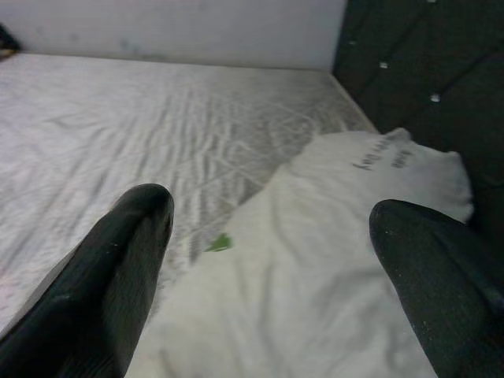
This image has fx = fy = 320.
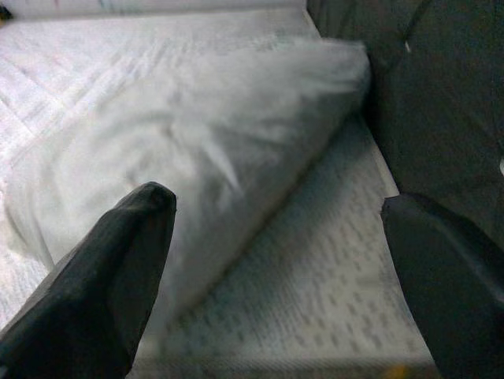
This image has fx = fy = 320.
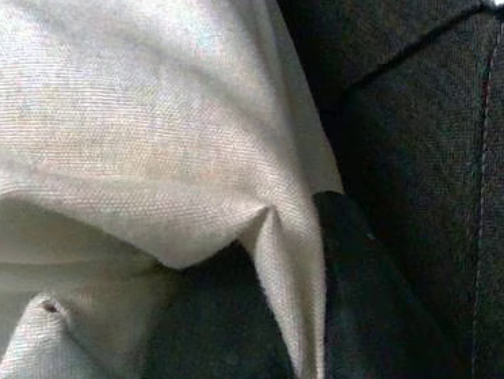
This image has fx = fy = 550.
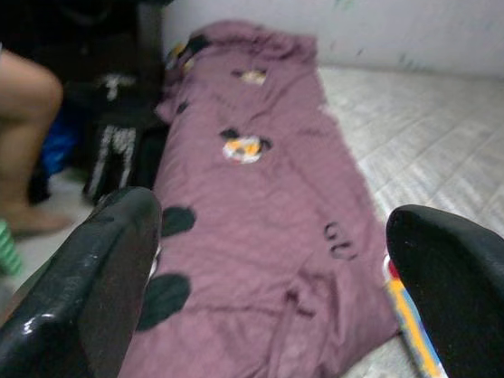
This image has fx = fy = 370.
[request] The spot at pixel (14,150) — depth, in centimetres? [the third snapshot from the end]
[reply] 62.8
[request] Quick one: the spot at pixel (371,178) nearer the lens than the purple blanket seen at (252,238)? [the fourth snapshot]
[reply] nope
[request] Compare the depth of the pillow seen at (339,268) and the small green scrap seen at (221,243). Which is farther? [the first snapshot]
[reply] small green scrap
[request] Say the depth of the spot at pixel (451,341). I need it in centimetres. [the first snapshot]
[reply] 6.8
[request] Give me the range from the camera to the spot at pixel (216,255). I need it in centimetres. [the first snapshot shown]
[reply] 39.7
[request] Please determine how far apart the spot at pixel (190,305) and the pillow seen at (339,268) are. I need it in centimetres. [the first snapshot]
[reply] 16.9
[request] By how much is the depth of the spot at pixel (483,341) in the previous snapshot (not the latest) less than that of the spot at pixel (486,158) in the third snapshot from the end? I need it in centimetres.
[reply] 12.8
